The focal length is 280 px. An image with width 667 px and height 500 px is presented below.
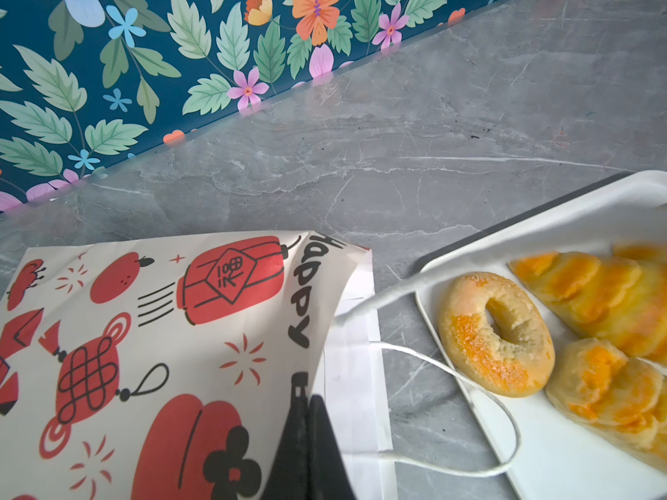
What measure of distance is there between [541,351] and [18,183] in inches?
24.89

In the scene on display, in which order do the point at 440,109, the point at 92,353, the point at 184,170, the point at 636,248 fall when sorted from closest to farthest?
the point at 92,353
the point at 636,248
the point at 184,170
the point at 440,109

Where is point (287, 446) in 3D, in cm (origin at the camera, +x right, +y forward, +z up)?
(-1.2, 7.0, -4.7)

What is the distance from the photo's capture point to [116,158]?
0.391m

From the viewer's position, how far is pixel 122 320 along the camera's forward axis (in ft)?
0.475

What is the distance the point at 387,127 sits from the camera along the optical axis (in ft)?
1.257

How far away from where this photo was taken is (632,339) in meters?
0.233

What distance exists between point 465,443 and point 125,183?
47.1 centimetres

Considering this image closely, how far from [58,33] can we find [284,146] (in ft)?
0.850

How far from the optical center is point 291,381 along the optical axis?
110mm

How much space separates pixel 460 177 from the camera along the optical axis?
34.6 cm

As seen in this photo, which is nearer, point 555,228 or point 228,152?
point 555,228

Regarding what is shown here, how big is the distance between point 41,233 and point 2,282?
6.7cm

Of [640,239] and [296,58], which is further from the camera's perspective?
[296,58]

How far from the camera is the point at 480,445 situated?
9.35 inches

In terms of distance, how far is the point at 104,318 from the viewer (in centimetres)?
14.8

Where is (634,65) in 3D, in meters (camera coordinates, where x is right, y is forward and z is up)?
(0.393, 0.410, 0.227)

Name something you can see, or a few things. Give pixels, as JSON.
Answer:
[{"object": "white cord handle", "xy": [508, 411]}]
